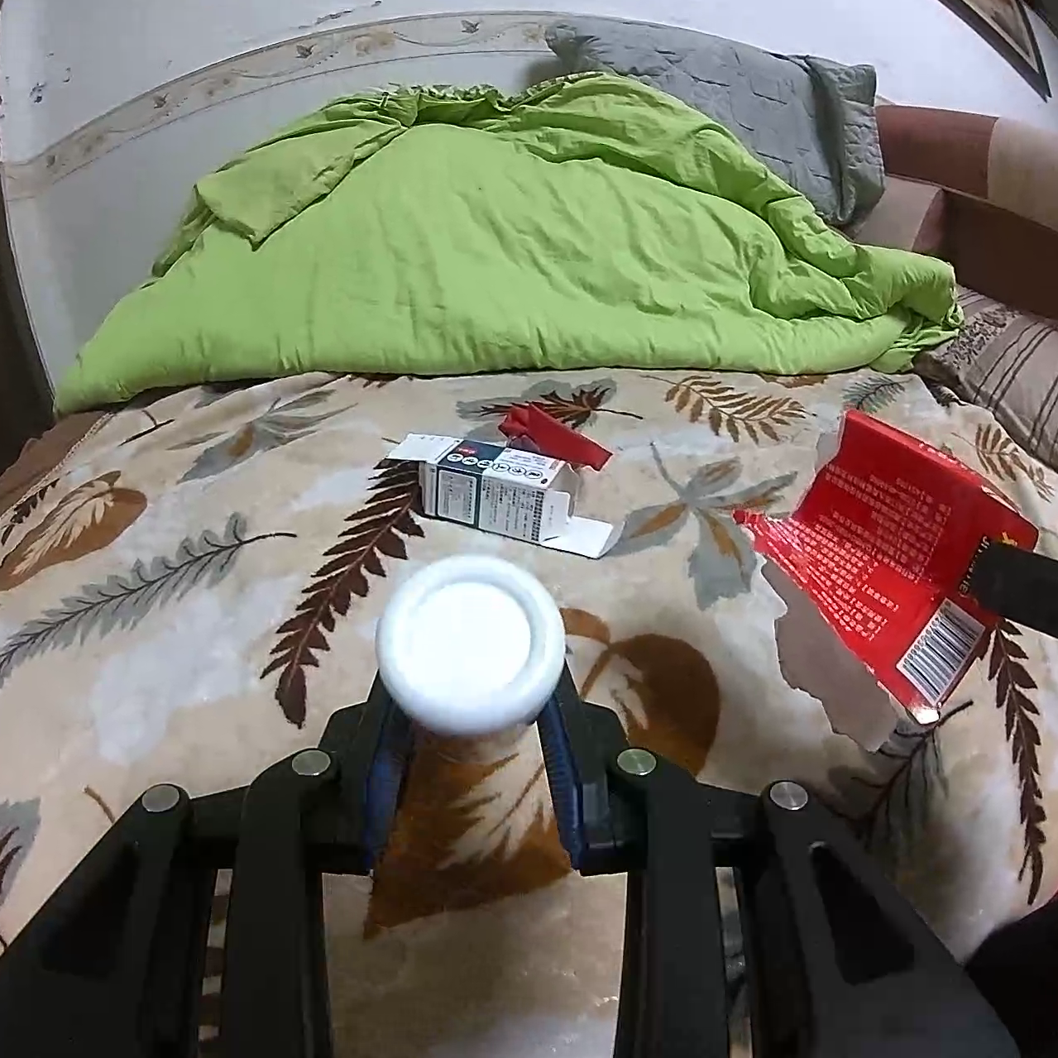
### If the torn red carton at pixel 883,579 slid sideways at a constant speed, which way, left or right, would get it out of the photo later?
left

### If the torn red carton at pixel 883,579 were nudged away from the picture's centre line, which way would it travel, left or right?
right

